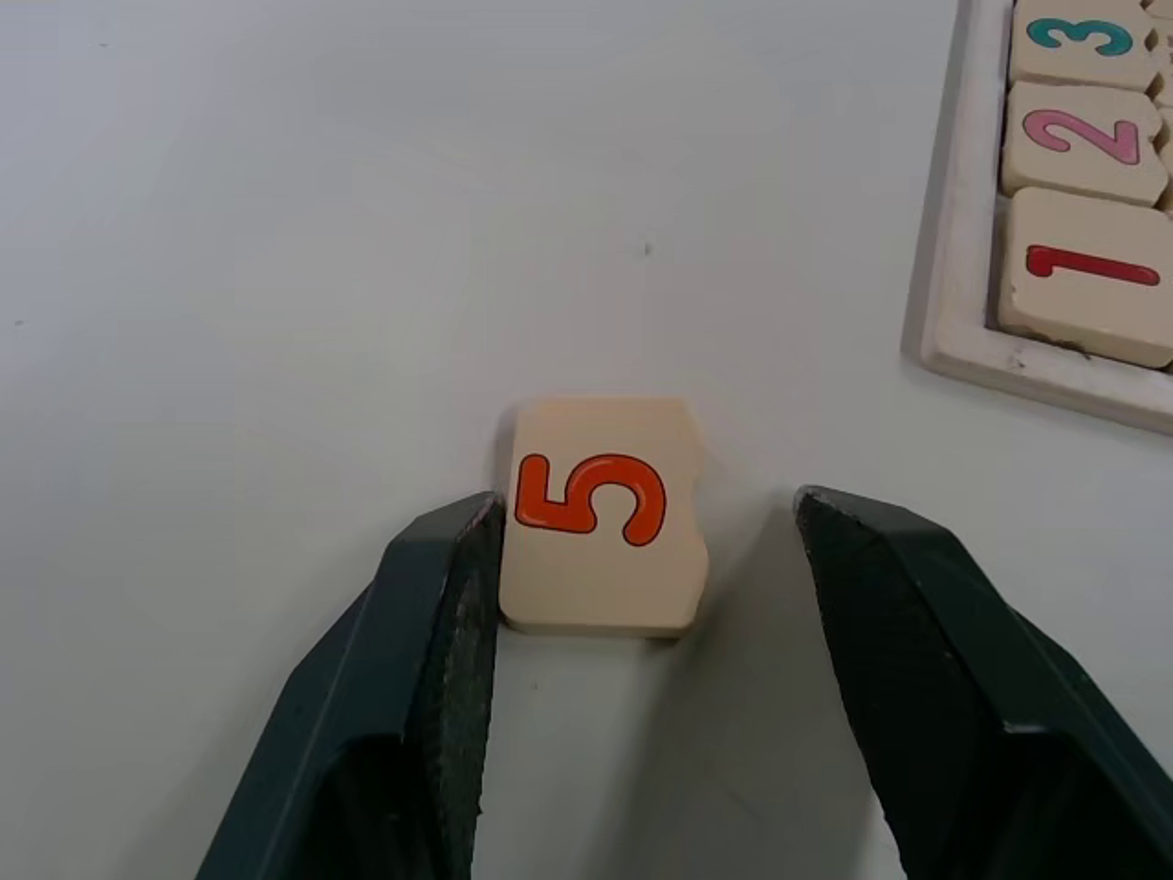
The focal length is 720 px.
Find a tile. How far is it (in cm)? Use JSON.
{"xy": [605, 558], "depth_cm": 9.7}
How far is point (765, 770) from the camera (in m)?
0.09
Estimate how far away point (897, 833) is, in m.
0.07
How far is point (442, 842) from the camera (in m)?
0.06
